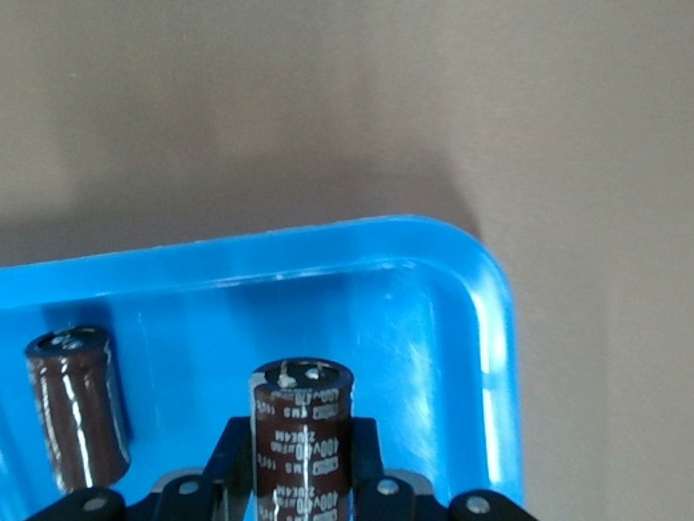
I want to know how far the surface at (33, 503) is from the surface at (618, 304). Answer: Close to 272 mm.
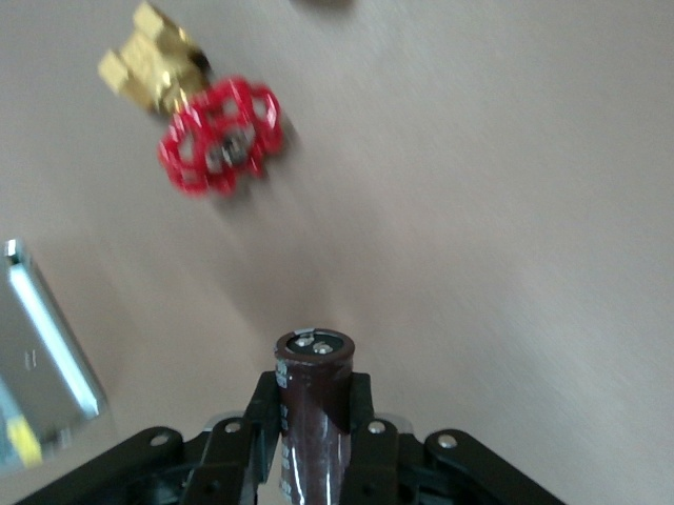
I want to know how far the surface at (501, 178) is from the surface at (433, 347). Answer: Close to 83 mm.
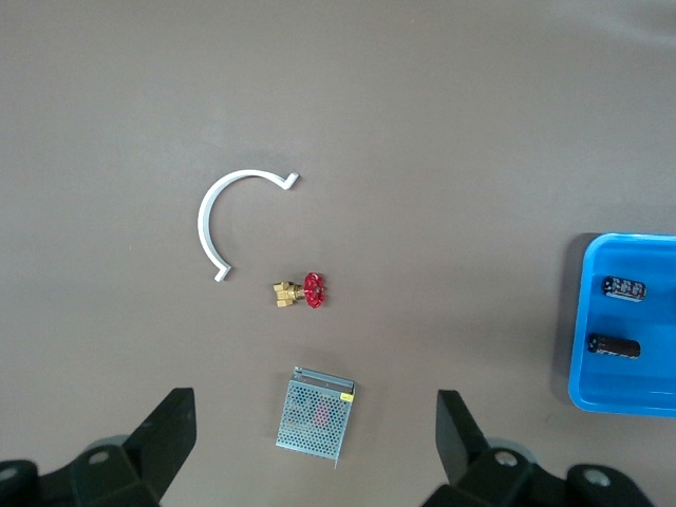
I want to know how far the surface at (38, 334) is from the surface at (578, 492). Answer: Close to 804 mm.
